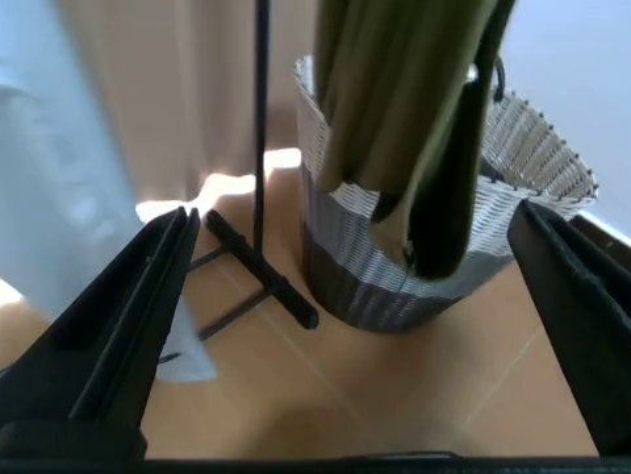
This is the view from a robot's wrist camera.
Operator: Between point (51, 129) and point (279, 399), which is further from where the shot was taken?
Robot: point (279, 399)
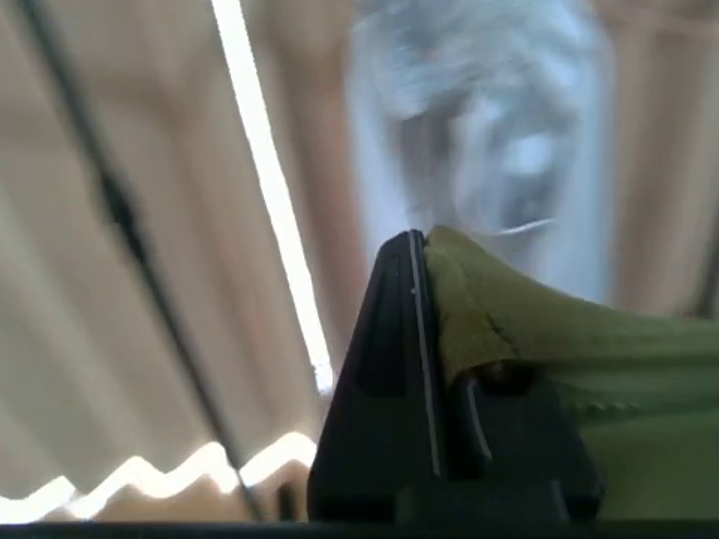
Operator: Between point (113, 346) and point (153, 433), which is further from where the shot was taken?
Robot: point (153, 433)
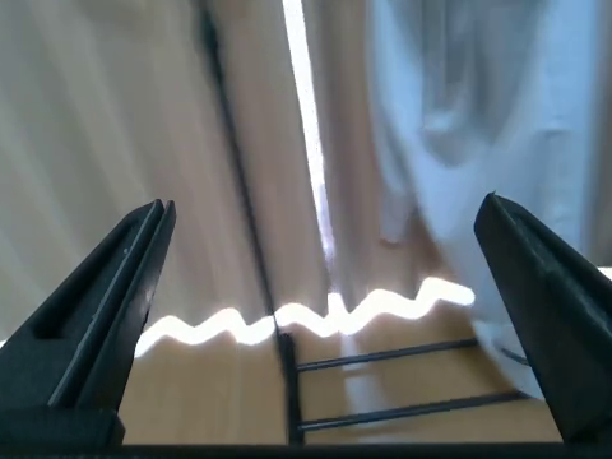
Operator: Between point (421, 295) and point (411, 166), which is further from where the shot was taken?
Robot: point (421, 295)
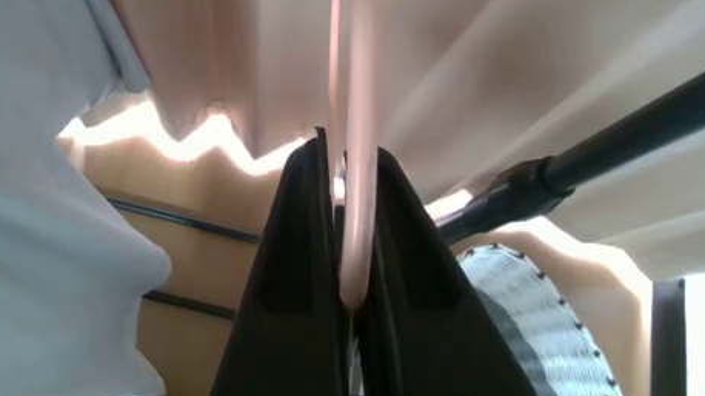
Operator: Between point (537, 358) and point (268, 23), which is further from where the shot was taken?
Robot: point (537, 358)
